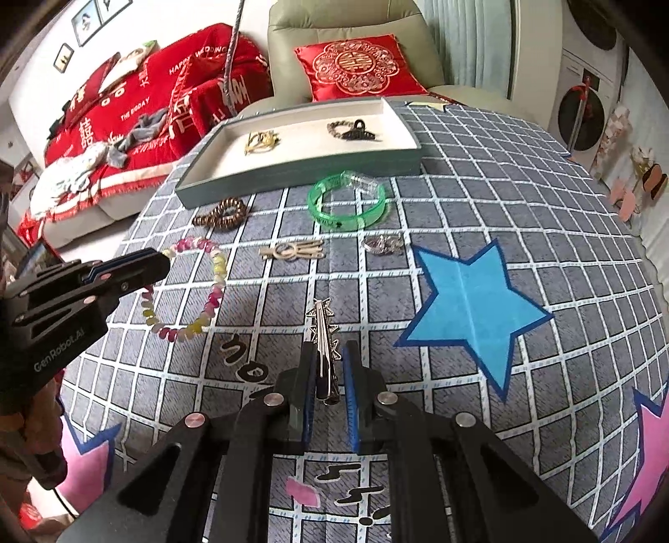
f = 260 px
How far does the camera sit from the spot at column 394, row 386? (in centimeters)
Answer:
14.7
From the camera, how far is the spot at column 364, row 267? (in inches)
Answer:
7.8
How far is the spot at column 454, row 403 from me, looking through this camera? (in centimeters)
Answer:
13.4
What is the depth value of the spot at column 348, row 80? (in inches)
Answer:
26.4
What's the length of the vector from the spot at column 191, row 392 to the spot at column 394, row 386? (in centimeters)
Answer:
14.4
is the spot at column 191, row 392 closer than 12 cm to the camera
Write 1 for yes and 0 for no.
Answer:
0
